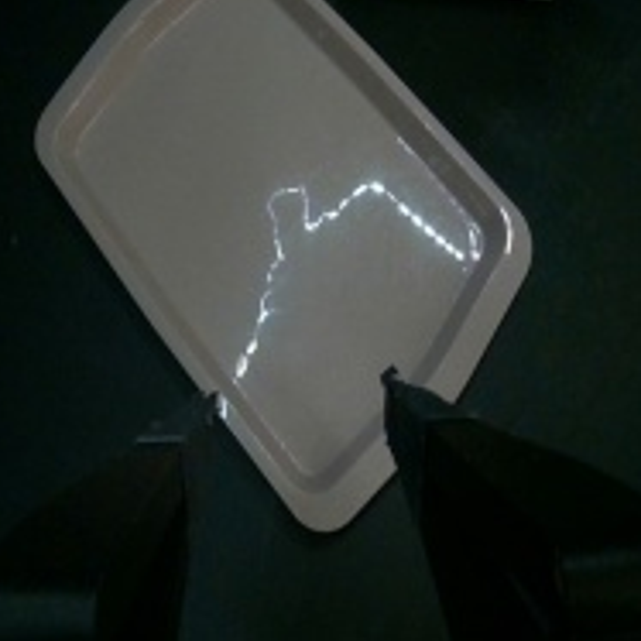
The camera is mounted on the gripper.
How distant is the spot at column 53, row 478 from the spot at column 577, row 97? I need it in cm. 32.8 centimeters or so.
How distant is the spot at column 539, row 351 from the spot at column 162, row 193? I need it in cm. 21.2 centimeters or so.
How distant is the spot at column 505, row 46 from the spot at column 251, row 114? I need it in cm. 15.3 centimeters or so.
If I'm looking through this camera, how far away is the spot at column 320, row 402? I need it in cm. It's roughly 27.4 centimeters from the lens.
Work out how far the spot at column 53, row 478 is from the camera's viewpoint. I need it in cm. 26.6 centimeters or so.
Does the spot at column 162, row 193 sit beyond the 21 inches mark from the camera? No
